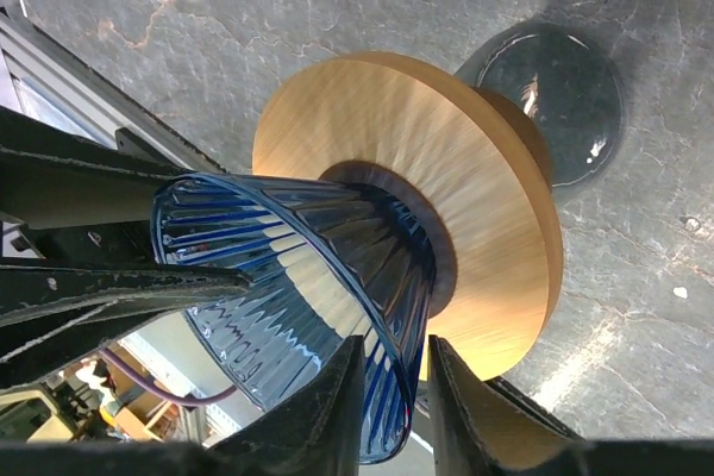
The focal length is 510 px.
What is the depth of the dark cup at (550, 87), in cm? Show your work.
Actual span: about 8.3 cm
Opposite edges: (505, 31), (610, 162)
Span in the image = sqrt((610 - 505)^2 + (162 - 31)^2) = 168 px
Distance from the camera = focal length * actual span / span in the image = 510 * 8.3 / 168 = 25.2 cm
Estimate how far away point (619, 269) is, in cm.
28.7
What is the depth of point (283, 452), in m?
0.072
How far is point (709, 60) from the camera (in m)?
0.210
